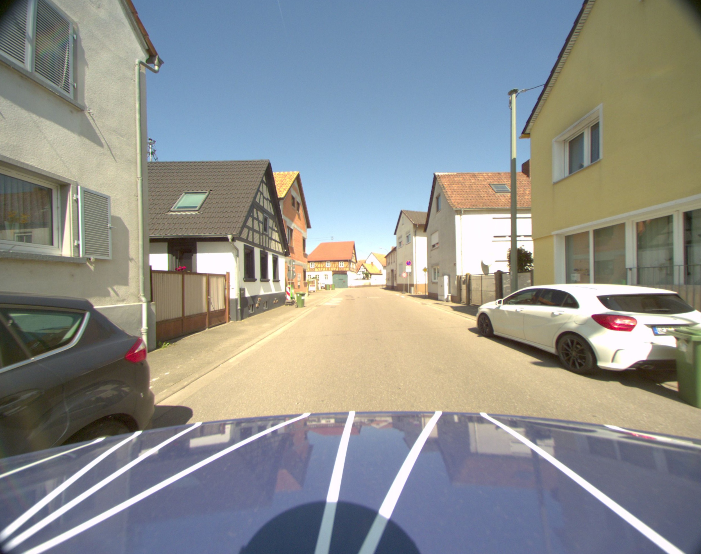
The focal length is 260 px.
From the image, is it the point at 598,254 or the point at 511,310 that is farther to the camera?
the point at 598,254

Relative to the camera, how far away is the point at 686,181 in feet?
15.1

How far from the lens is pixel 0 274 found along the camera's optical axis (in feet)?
11.3

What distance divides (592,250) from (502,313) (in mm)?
3311

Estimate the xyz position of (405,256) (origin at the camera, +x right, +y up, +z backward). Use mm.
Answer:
(6857, 2553, -31885)

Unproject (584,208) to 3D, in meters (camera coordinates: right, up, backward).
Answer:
(6.14, 1.79, -6.71)

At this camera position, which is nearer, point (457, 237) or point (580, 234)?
point (580, 234)

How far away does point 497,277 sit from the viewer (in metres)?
11.3

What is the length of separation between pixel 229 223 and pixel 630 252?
11960mm

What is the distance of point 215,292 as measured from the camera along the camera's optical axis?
9019mm

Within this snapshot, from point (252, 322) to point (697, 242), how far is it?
12435 mm

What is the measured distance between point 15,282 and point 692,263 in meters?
11.4

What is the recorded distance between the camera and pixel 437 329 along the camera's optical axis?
27.2ft

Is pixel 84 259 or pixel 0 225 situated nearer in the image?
pixel 0 225

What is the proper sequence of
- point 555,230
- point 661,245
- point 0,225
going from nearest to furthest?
point 0,225 → point 661,245 → point 555,230

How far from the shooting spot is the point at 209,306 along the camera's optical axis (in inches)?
336

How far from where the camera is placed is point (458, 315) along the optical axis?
37.8 ft

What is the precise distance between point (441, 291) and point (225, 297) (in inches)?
541

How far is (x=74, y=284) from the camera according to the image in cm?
429

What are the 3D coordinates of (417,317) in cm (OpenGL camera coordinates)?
(291, -178, -1107)

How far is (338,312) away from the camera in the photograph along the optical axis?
43.7 feet

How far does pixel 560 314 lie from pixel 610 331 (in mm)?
855

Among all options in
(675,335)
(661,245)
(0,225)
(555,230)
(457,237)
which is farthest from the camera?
(457,237)
